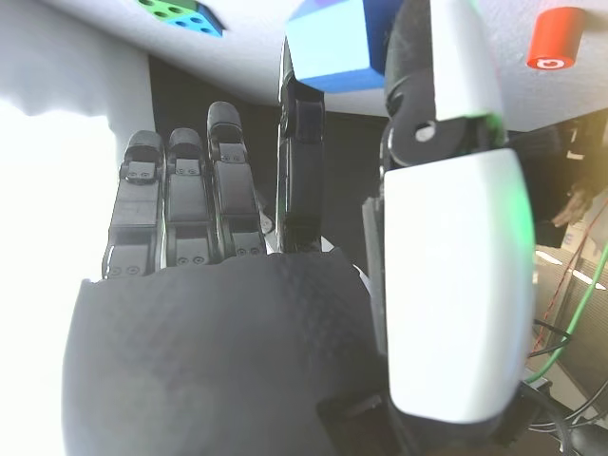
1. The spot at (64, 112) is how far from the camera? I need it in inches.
11 inches
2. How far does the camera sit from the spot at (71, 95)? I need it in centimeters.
27 centimeters
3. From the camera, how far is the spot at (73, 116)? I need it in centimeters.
28 centimeters
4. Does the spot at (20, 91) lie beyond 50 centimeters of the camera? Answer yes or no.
no
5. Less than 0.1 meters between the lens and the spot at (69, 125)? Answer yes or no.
no
